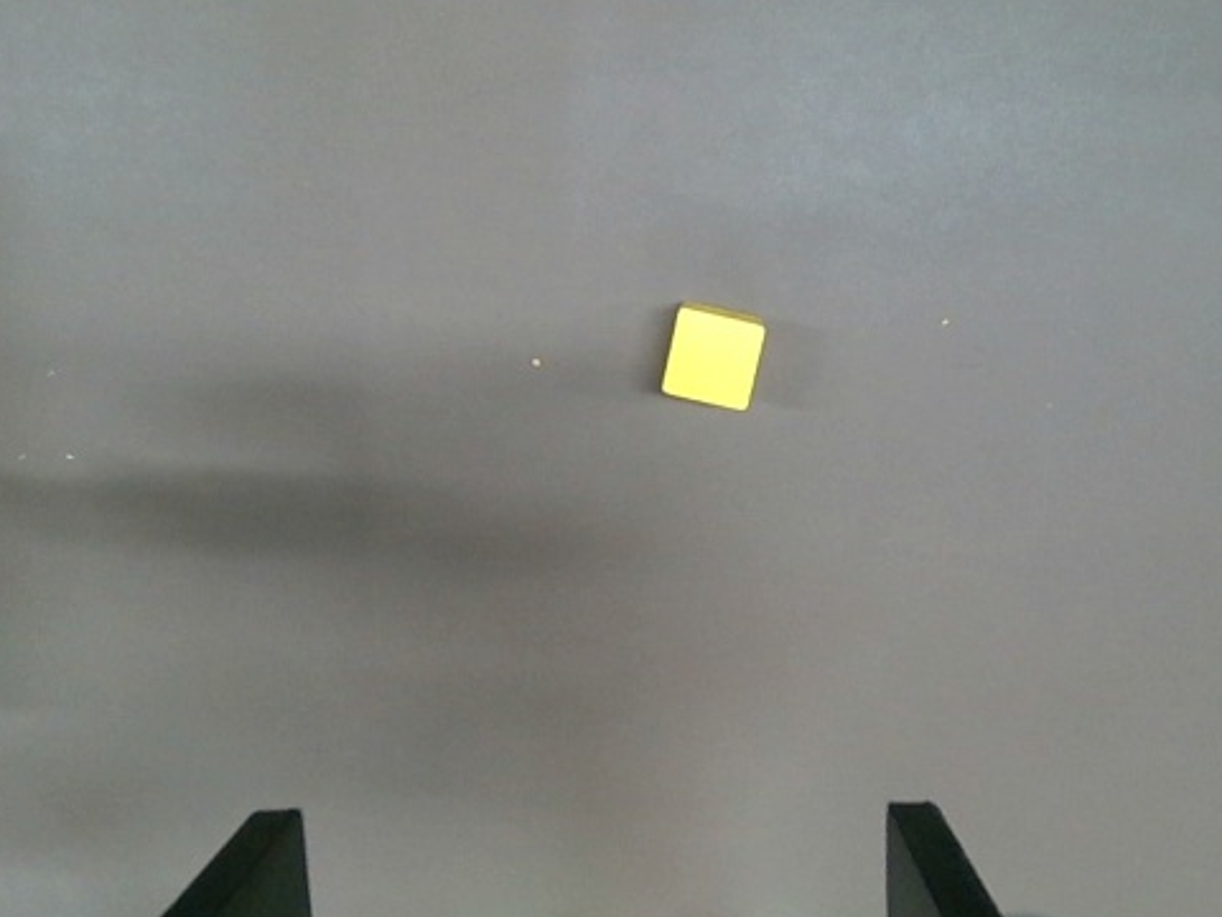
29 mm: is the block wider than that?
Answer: yes
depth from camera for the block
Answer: 549 mm
